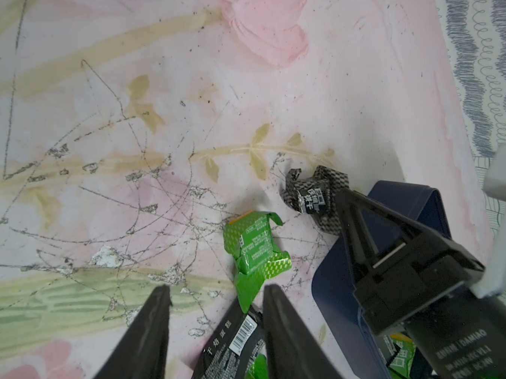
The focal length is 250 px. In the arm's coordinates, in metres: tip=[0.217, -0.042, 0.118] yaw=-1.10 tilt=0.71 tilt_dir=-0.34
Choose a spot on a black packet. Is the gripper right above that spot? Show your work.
Black packet: at (232, 343)
Going straight down, the gripper lands at: (141, 232)
Gap right in the picture: about 0.067 m
Gap up in the picture: about -0.090 m
Picture right, in the arm's axes = (cos(yaw), sin(yaw)) = (cos(-1.10), sin(-1.10)) = (0.454, -0.891)
Picture up, in the arm's axes = (-sin(yaw), cos(yaw)) = (0.891, 0.454)
Move = gap right * picture right + gap up * picture up = 0.067 * (0.454, -0.891) + (-0.090) * (0.891, 0.454) = (-0.050, -0.101) m
Target = tip + move = (0.217, -0.042) + (-0.050, -0.101) = (0.167, -0.143) m
Distance to move = sqrt((-0.050)^2 + (-0.101)^2) = 0.113 m
Lined up (within 0.02 m)? 0.113 >= 0.02, so no
